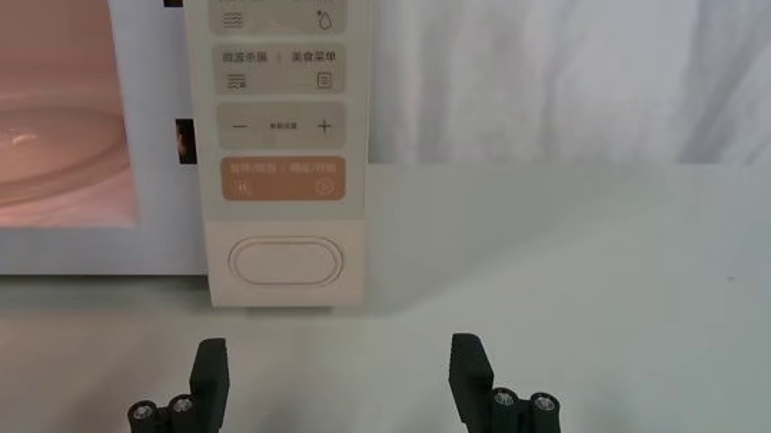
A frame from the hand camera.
The actual length of the large cream rounded button is close to 5.8 cm.
